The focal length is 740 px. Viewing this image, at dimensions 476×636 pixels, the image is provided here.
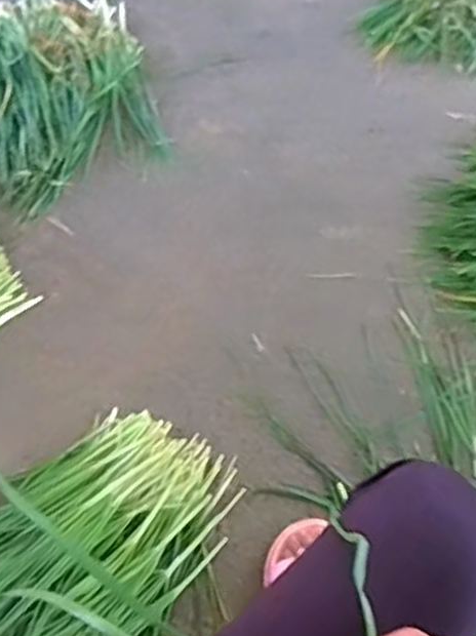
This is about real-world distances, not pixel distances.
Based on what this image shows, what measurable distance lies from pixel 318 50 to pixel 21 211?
2.083ft

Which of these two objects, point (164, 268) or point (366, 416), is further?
point (164, 268)

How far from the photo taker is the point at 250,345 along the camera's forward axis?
1029 mm

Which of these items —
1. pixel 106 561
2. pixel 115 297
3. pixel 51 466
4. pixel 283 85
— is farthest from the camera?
pixel 283 85

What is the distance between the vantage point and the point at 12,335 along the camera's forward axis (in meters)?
1.068

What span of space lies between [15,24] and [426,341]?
3.148 ft

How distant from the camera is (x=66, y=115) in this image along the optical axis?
1.267 meters

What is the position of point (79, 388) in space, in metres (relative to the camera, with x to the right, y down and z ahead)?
(-0.217, 0.097, 1.017)

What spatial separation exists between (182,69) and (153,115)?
12.7 cm

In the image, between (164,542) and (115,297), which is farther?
(115,297)

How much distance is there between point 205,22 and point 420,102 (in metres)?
0.452

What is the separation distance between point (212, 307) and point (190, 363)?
9.6cm

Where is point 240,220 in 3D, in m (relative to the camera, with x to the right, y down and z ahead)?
(0.005, -0.152, 1.148)

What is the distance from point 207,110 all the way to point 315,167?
23.0cm

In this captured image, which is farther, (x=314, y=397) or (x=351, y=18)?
(x=351, y=18)

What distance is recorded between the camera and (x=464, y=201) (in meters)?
1.145

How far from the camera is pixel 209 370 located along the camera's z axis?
1016 millimetres

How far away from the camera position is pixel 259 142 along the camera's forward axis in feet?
4.078

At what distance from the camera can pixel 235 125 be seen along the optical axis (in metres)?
1.272

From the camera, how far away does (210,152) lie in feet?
4.067

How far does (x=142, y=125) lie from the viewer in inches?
50.45

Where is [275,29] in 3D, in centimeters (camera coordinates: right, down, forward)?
(7.3, -55.9, 143.0)

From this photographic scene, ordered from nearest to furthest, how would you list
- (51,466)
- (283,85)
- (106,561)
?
(106,561) < (51,466) < (283,85)
